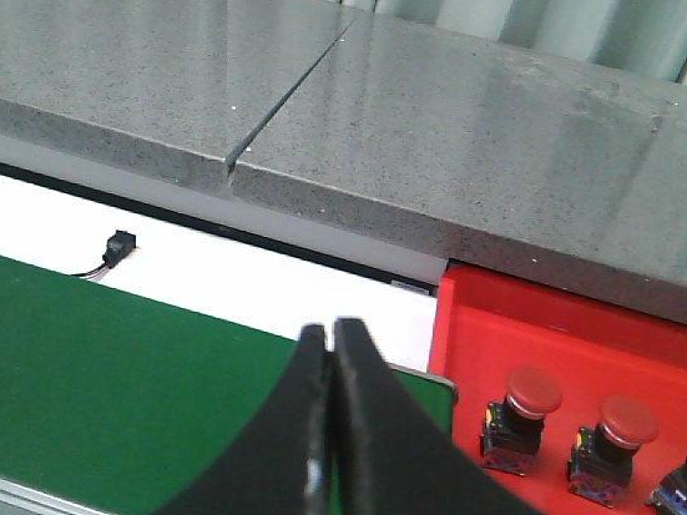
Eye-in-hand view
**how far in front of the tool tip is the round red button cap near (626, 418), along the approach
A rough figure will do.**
0.24 meters or so.

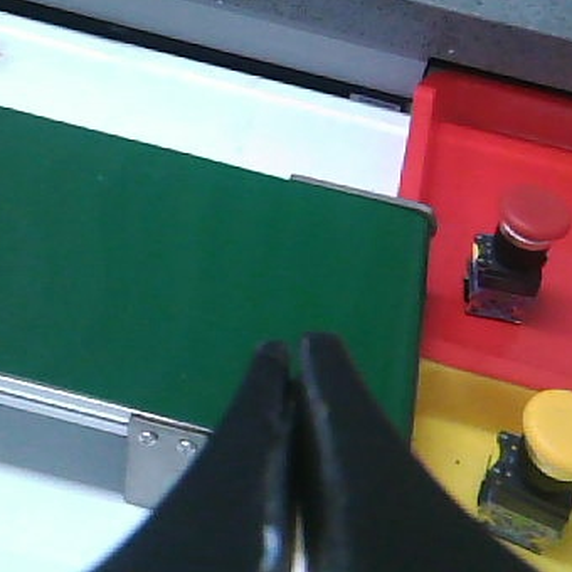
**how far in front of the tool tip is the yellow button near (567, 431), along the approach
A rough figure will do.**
0.18 meters or so.

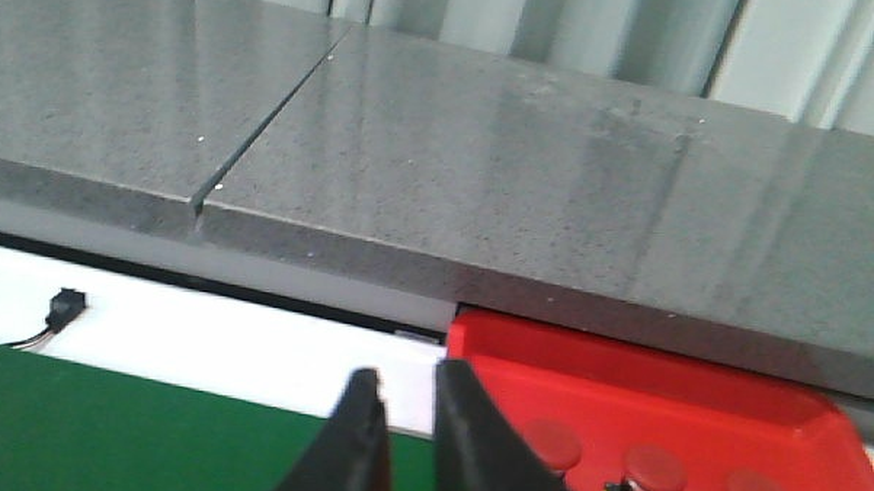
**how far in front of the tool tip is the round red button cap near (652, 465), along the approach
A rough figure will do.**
0.26 meters or so.

